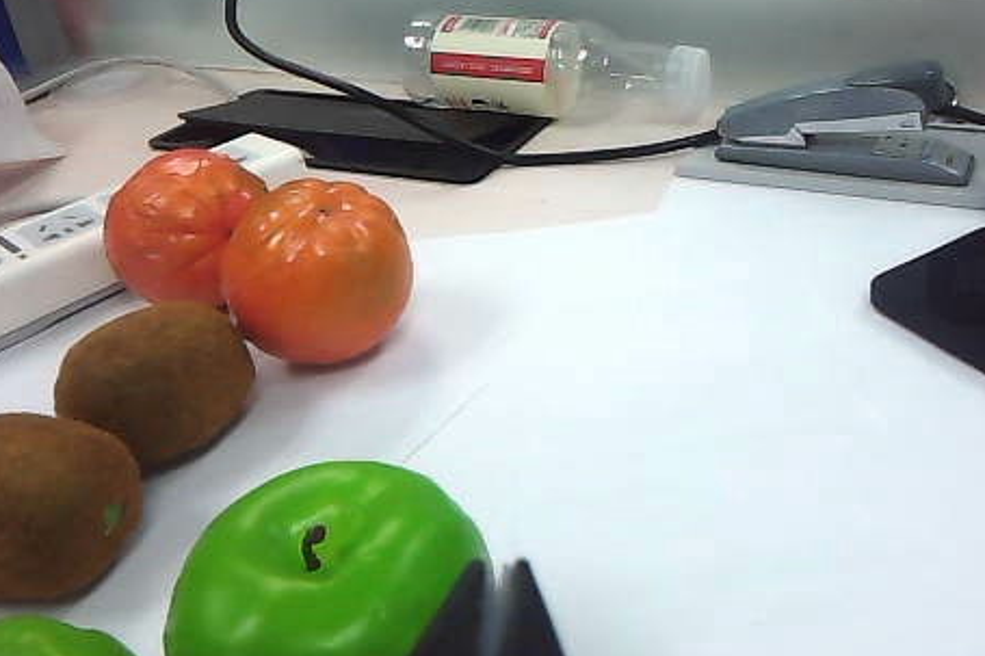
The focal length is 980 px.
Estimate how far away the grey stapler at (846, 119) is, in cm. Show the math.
Physical size ≈ 5.2 cm
Edge pixels: (843, 174), (850, 77)
Size in the image = √((850 - 843)² + (174 - 77)²) = 97 px
Distance from the camera = focal length · physical size / size in the image = 980 · 5.2 / 97 = 52.5 cm
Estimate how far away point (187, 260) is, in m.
0.437
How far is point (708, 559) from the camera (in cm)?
30.7
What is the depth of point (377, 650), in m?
0.217
